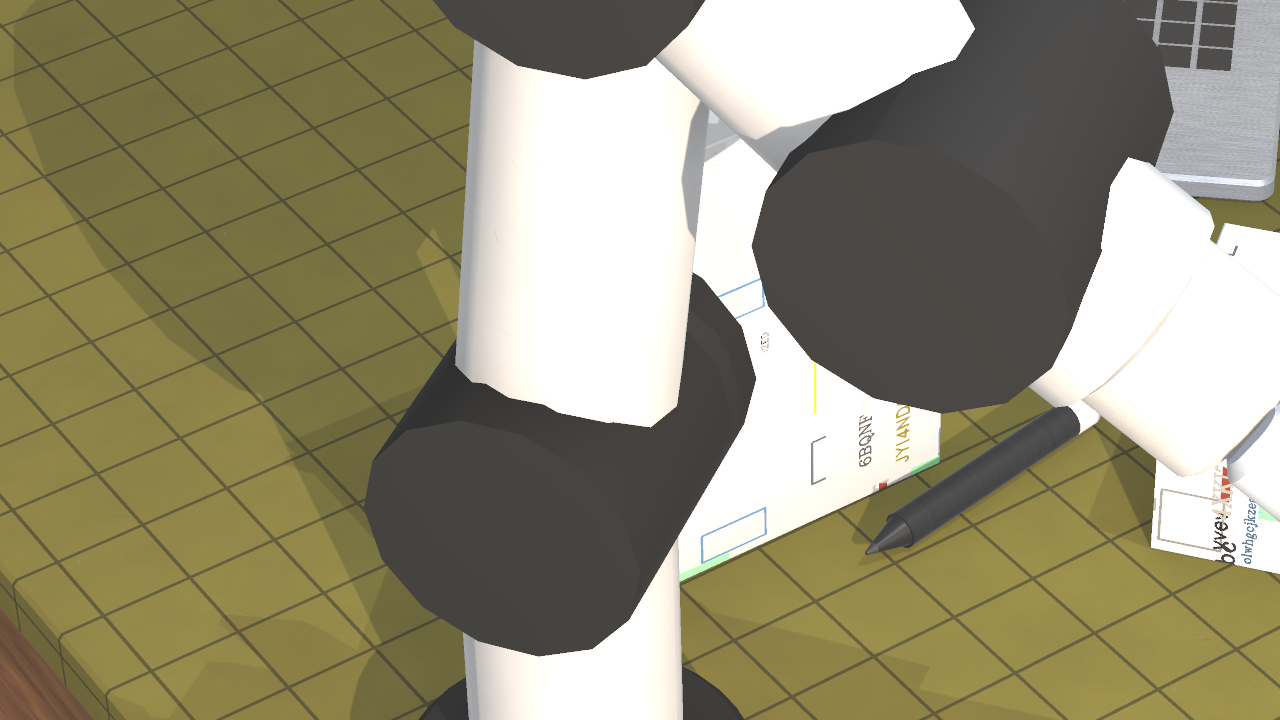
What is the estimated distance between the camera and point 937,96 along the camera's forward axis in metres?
1.339

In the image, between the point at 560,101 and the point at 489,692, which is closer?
the point at 560,101

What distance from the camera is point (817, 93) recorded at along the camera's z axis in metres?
1.349

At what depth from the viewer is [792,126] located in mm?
1357

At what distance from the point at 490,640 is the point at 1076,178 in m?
0.313

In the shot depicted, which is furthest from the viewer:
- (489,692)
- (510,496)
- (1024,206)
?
(489,692)

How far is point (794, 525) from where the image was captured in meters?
1.797

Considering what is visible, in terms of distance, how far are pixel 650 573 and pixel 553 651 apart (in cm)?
4.9

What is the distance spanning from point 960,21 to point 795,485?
449 mm

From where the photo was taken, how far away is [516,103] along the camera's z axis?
140.6 centimetres

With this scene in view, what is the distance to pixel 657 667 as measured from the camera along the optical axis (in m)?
1.583

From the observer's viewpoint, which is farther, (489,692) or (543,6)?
(489,692)

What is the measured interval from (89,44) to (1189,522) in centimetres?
62.4

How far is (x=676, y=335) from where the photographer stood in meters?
1.488

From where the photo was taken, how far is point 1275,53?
6.675 ft

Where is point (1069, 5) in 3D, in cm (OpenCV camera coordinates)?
(13.7, -11.3, 138.3)

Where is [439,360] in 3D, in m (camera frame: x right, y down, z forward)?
(-0.088, 0.000, 1.891)

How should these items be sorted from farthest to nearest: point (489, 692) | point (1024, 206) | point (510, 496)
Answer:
point (489, 692) → point (510, 496) → point (1024, 206)

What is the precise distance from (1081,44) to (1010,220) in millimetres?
82

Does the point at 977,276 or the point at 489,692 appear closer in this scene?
the point at 977,276

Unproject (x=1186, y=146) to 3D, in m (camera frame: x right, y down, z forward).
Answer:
(0.250, -0.098, 1.979)

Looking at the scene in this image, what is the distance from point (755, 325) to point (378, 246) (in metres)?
0.293

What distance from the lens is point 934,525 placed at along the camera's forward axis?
1.786 meters
